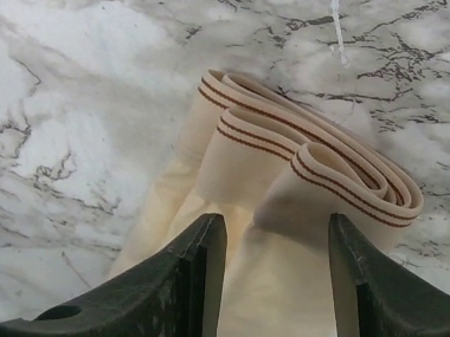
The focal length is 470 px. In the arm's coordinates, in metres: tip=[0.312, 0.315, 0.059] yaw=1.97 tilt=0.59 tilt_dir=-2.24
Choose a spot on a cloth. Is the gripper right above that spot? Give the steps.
Cloth: pixel (261, 161)
Spot straight below the gripper: (292, 205)
Error right in the image ≈ -0.013 m
Error up in the image ≈ 0.013 m
Image right, in the arm's axes = (cos(yaw), sin(yaw)) = (cos(1.97), sin(1.97)) = (-0.389, 0.921)
Image up, in the arm's axes = (-sin(yaw), cos(yaw)) = (-0.921, -0.389)
Move = error right × image right + error up × image up = -0.013 × (-0.389, 0.921) + 0.013 × (-0.921, -0.389) = (-0.007, -0.017) m
Target = tip + move = (0.312, 0.315) + (-0.007, -0.017) = (0.305, 0.298) m
Length of the move = √((-0.007)² + (-0.017)²) = 0.018 m
Lined up (within 0.02 m)? 0.018 < 0.02, so yes
